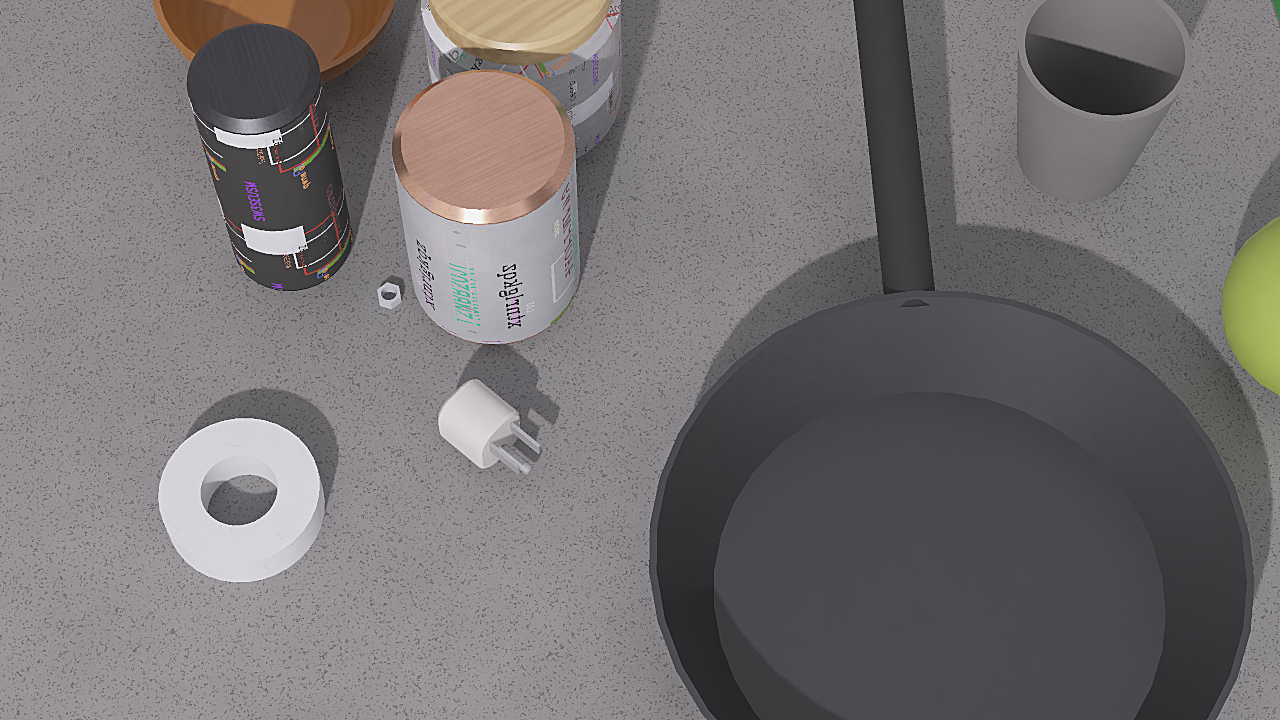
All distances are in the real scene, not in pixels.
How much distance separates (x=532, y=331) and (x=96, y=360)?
0.623ft

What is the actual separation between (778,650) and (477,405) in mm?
160

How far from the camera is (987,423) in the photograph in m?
1.034

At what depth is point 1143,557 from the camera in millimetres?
1005

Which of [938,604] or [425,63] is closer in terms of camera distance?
[938,604]

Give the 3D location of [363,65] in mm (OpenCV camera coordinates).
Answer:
(-128, -137, 1124)

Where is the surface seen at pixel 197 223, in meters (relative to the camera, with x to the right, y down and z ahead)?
(-0.198, -0.061, 1.084)

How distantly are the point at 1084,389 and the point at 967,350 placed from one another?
5.2 centimetres

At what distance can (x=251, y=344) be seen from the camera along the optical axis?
1055 mm

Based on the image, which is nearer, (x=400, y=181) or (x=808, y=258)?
(x=400, y=181)

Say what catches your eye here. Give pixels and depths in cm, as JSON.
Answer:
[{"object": "can", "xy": [489, 205], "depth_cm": 96.0}, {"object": "plug", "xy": [484, 427], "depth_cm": 100.3}]

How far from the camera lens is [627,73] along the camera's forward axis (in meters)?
1.122

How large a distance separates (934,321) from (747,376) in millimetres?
85

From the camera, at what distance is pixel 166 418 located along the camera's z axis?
1039 mm

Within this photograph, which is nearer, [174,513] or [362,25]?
[174,513]

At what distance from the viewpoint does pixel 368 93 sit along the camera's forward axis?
1117 millimetres

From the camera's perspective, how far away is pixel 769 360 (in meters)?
1.008

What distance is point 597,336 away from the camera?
1058 mm
